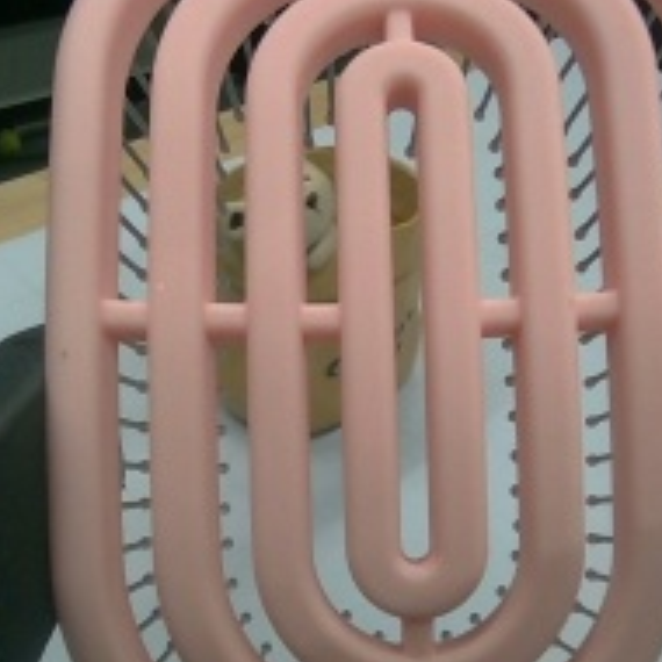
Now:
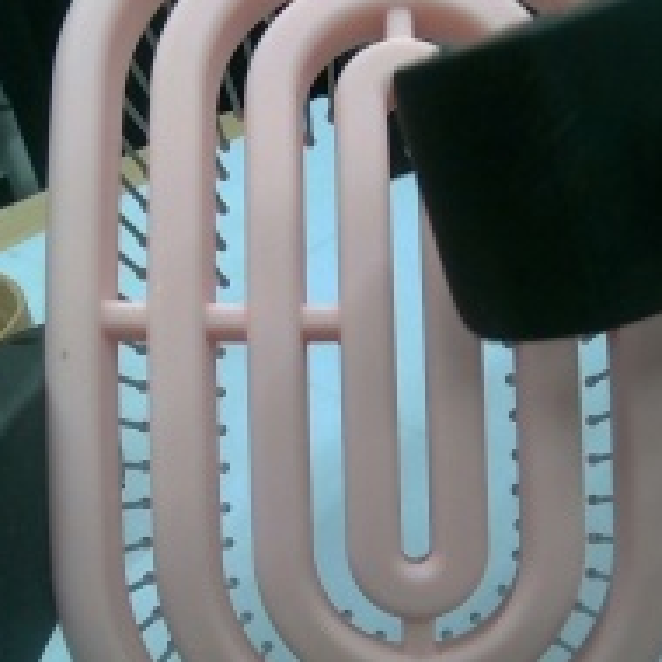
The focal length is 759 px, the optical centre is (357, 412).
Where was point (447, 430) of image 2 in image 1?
moved
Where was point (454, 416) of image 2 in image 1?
moved
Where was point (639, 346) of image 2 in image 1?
moved
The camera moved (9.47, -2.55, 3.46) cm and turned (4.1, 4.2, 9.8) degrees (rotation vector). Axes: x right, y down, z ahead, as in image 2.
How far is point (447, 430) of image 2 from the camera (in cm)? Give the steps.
Same point in image 1: it moved, so can't triangulate
Depth by eye: about 7.1 cm
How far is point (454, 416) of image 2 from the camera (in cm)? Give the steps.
Same point in image 1: it moved, so can't triangulate
Depth by eye: about 7.1 cm
